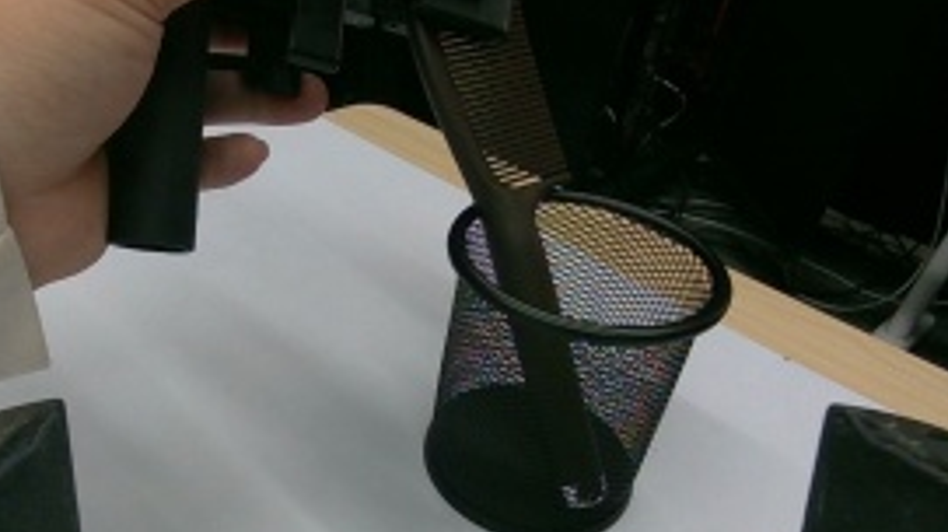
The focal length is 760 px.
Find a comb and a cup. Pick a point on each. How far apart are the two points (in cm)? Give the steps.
Comb: at (505, 127), depth ≈ 25.1 cm
Cup: at (575, 383), depth ≈ 22.9 cm
Offset in the image plane ≈ 8.6 cm
Depth offset = 25.1 - 22.9 = 2.2 cm
Total distance = √(offset in the image plane² + depth offset²) = √(8.6² + 2.2²) = 8.9 cm
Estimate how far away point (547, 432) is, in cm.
24.4
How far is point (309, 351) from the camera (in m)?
0.351
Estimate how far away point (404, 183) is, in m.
0.488
